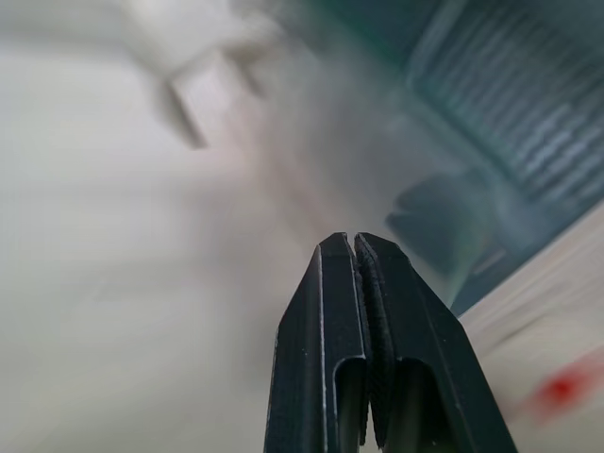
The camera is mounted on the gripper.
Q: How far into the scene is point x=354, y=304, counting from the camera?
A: 0.066 meters
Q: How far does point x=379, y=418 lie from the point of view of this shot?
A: 0.066 meters
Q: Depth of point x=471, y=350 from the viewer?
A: 0.062 meters
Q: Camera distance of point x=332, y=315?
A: 0.064 meters
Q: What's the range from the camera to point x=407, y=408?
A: 0.060 meters
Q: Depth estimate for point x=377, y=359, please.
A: 0.063 meters
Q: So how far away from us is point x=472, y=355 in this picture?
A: 0.062 meters
